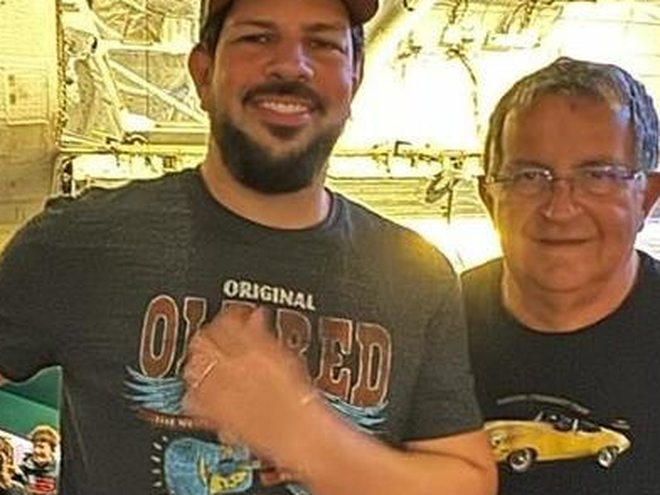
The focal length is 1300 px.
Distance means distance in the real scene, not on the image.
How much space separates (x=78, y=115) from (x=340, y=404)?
3.13m

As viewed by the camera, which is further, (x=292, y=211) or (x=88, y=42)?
(x=88, y=42)

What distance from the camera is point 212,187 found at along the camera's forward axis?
1.11m

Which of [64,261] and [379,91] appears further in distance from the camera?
[379,91]

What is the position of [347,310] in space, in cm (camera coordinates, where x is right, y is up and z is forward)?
(1, -5, 110)

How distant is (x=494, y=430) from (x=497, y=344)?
0.30 feet

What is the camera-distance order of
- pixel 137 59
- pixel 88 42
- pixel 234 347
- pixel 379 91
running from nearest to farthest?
pixel 234 347 → pixel 88 42 → pixel 137 59 → pixel 379 91

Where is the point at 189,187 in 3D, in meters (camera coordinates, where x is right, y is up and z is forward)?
(-0.12, 0.05, 1.12)

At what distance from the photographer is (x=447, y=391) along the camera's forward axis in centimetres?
110

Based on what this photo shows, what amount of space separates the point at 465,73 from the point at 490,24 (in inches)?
10.2

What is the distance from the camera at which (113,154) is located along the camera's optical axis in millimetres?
3849

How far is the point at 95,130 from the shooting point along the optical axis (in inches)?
161

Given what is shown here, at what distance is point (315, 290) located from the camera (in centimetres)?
109

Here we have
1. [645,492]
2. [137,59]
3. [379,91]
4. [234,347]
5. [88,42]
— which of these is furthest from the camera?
[379,91]

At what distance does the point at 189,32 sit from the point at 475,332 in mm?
3846

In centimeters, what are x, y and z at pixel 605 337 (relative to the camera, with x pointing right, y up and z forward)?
(27, -9, 128)

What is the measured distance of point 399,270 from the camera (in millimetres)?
1121

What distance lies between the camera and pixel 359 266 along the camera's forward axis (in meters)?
1.11

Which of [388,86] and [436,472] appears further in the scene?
[388,86]

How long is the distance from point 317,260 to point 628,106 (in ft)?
1.27

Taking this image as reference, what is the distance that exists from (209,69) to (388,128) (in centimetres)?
493

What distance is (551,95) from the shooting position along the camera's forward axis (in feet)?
4.15

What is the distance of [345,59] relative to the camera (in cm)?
112
